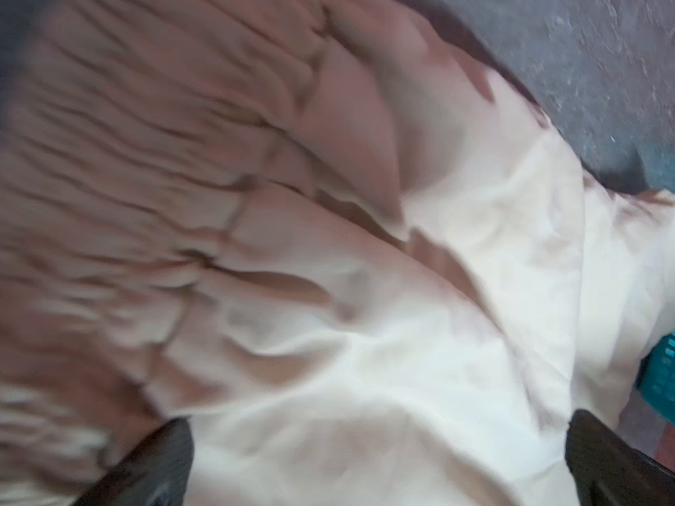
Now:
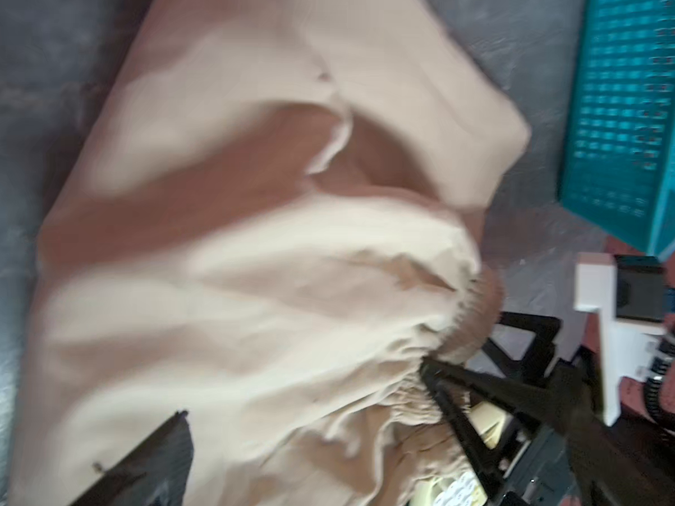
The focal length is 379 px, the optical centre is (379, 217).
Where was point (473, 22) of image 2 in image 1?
hidden
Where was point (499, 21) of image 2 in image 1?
hidden
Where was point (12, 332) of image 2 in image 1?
hidden
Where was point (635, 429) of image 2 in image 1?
out of view
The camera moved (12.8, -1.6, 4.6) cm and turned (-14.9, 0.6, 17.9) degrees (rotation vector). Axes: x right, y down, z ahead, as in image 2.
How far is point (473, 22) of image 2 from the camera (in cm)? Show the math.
Same point in image 1: hidden, so can't triangulate
Estimated depth ≈ 27.3 cm
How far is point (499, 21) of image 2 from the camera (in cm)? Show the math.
Same point in image 1: hidden, so can't triangulate
Estimated depth ≈ 29.3 cm
